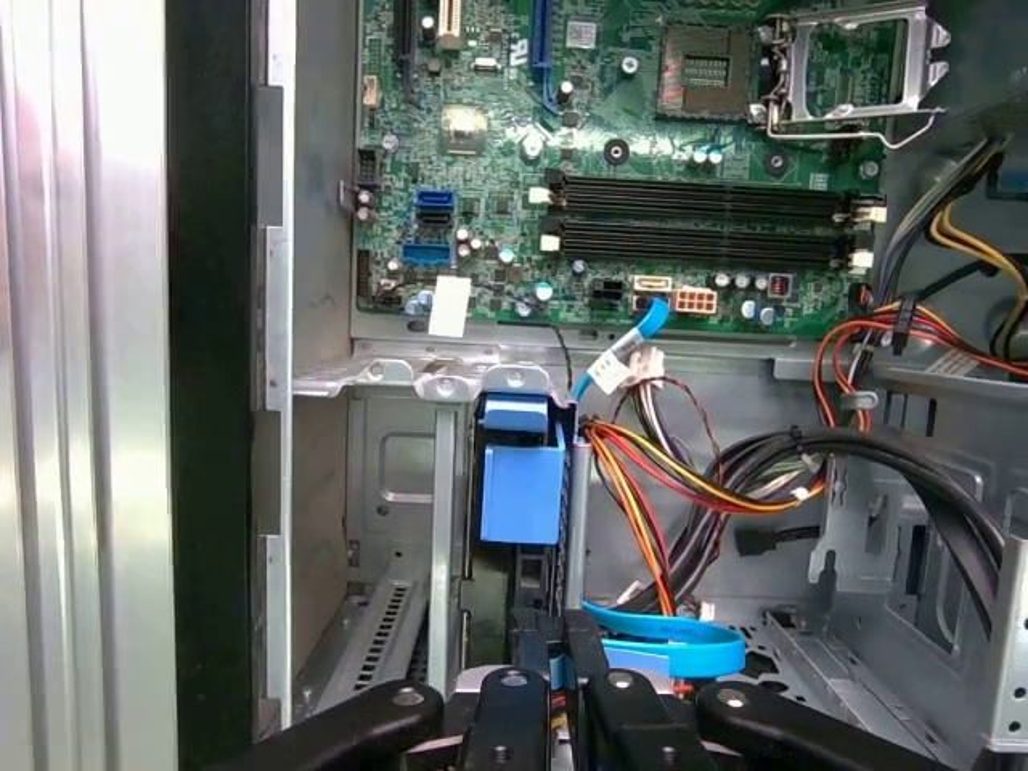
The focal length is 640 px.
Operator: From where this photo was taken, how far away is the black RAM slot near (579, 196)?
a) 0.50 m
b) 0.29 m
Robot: b
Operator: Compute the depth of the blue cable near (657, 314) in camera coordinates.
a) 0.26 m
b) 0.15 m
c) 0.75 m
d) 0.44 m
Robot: a
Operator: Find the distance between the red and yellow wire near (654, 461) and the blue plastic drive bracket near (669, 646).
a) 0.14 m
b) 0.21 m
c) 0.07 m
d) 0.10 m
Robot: d
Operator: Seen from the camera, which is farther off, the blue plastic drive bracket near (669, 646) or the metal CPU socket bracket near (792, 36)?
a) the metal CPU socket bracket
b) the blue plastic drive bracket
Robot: a
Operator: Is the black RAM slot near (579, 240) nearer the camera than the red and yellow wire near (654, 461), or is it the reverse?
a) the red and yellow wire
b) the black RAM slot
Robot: a
